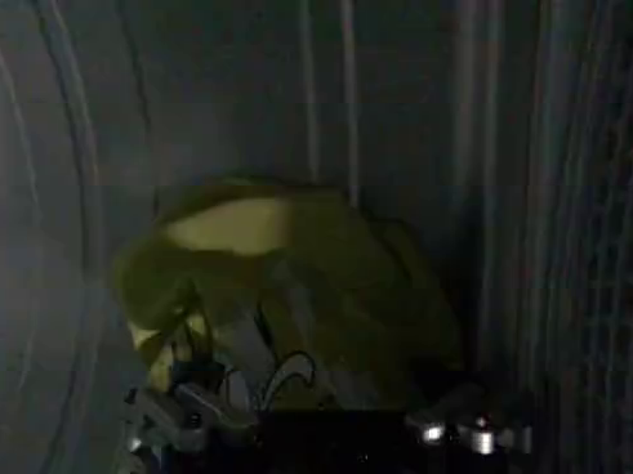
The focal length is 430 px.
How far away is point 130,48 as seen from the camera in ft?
0.727

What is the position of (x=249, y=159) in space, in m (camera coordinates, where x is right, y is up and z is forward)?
(-0.037, 0.043, 0.235)

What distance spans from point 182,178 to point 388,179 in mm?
116

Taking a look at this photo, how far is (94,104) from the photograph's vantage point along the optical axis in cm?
23.1

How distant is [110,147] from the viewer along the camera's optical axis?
237 mm

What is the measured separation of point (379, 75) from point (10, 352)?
270 millimetres

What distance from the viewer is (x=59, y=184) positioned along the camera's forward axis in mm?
242

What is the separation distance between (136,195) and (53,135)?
57 mm

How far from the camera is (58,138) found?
0.235 metres

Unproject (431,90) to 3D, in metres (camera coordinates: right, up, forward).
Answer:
(0.061, 0.078, 0.230)

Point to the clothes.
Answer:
[282,284]

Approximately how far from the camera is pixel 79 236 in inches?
9.73

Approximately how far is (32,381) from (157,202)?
5.34 inches

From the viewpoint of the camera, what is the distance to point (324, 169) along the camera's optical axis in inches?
9.25

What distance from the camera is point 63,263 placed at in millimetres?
249
